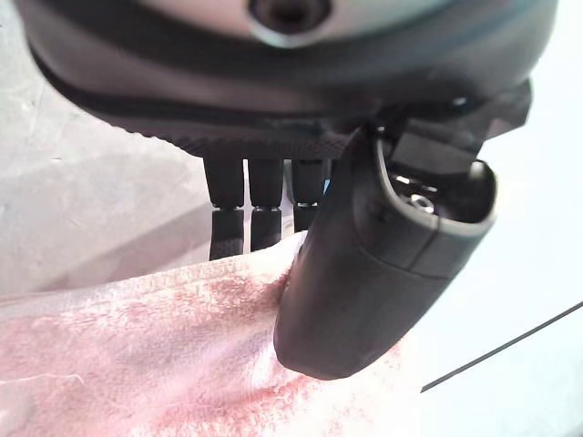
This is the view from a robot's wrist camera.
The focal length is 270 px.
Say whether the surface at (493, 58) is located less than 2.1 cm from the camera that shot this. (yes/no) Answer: No.
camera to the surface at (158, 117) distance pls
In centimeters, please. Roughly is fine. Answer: That's 6 cm.
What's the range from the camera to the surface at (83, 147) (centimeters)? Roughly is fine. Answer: It's roughly 19 cm from the lens.
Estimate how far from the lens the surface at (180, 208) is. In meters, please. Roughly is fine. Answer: It's roughly 0.21 m from the lens.
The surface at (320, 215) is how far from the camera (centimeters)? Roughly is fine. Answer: Its depth is about 7 cm.
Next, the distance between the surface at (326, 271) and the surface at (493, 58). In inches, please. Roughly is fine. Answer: About 2 in.
